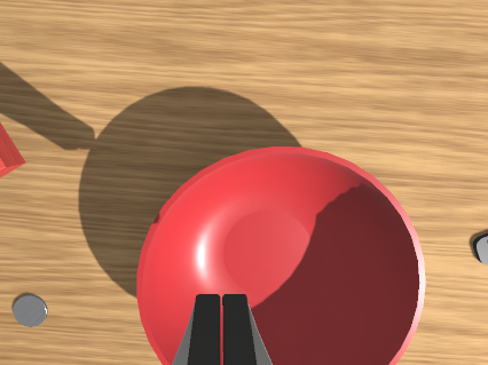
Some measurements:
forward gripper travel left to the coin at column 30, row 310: 0.08 m.
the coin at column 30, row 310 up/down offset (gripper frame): Down by 0.06 m.
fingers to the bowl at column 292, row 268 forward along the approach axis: 0.08 m.
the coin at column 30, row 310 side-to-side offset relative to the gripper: Left by 0.12 m.
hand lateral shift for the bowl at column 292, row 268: Right by 0.05 m.
